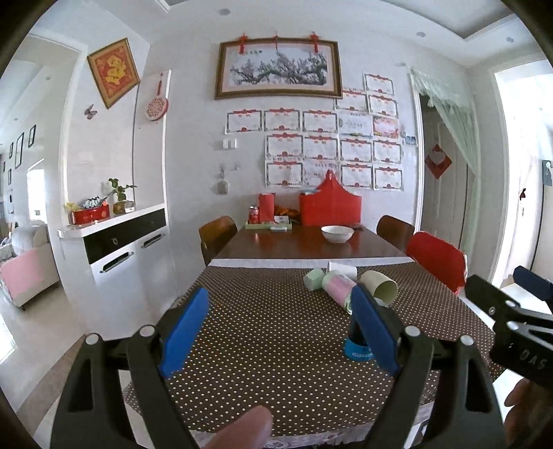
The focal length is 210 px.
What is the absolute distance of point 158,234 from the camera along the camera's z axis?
1489 millimetres

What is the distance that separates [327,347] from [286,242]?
0.696 metres

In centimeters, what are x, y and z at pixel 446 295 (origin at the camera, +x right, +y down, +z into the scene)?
(51.7, 19.4, 48.1)

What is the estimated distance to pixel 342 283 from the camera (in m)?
0.504

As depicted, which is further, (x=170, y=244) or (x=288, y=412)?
(x=170, y=244)

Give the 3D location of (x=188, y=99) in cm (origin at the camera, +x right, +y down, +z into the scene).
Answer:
(-72.7, -108.5, 138.2)

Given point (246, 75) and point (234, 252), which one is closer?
point (234, 252)

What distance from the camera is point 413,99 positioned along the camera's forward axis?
1.308 metres

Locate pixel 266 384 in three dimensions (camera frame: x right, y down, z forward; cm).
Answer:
(-1.9, 25.3, 28.8)

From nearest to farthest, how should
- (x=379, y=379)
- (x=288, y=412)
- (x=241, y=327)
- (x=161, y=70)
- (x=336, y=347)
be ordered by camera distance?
1. (x=288, y=412)
2. (x=379, y=379)
3. (x=336, y=347)
4. (x=241, y=327)
5. (x=161, y=70)

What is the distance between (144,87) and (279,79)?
48.25 inches

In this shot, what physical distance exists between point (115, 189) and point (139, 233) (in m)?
0.386

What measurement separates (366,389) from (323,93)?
1.719 m

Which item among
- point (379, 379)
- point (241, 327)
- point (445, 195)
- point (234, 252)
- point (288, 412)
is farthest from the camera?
point (445, 195)

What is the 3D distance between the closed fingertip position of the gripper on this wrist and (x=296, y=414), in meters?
0.255

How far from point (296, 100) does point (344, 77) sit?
0.460 metres

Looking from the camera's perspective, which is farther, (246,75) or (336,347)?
(246,75)

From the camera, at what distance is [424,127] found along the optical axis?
6.559ft

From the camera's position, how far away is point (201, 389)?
0.262m

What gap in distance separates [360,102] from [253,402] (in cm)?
183.2

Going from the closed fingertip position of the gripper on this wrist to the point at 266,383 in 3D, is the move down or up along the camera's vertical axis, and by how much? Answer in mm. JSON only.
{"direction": "down", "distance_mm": 218}

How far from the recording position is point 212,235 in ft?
3.663

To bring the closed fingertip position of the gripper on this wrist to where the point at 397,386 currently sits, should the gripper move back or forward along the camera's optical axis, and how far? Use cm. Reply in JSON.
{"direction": "back", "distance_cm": 8.6}

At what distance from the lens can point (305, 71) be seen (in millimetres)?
1302

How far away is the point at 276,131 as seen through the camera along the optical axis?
1.451 meters

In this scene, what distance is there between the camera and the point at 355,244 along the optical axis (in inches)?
39.70

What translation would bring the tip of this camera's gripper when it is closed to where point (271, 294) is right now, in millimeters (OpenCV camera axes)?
(-17, 142, 450)
